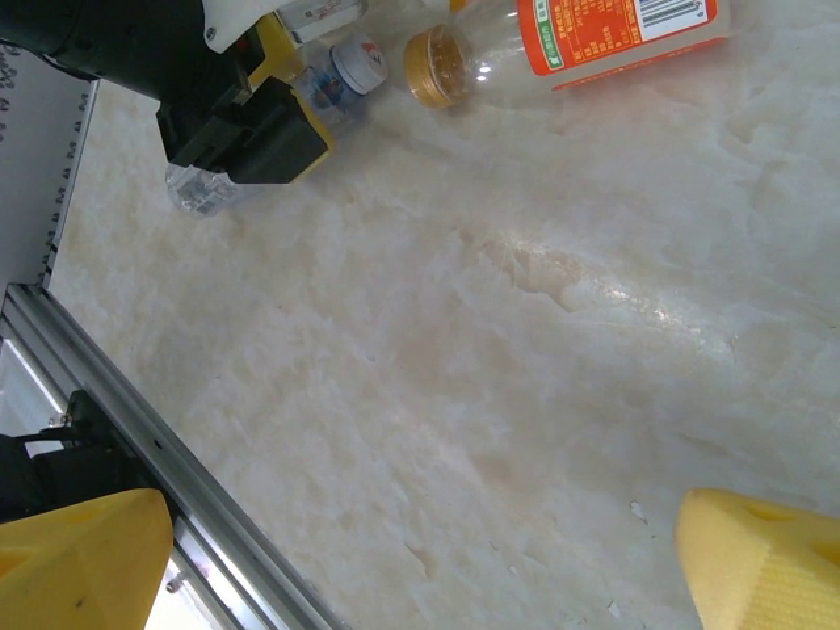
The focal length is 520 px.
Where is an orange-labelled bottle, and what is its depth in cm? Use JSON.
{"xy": [617, 32], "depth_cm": 21.3}
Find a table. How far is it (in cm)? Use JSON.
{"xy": [525, 330], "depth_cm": 28.7}
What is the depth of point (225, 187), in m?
0.352
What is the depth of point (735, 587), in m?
0.078
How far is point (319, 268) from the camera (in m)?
0.367
